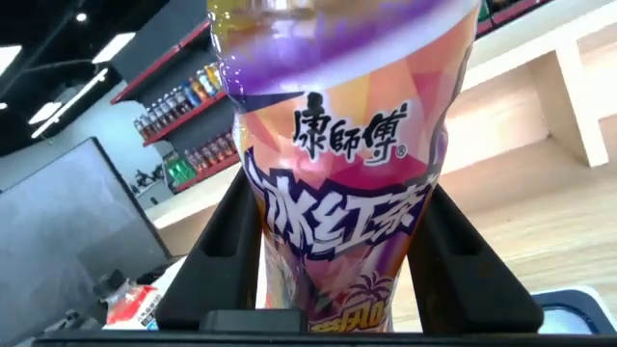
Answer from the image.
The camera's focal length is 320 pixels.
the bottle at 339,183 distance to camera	0.069 m
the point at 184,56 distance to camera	2.045 m
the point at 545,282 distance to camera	0.305 m
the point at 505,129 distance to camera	0.486 m
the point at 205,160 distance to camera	2.346 m
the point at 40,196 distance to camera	0.629 m
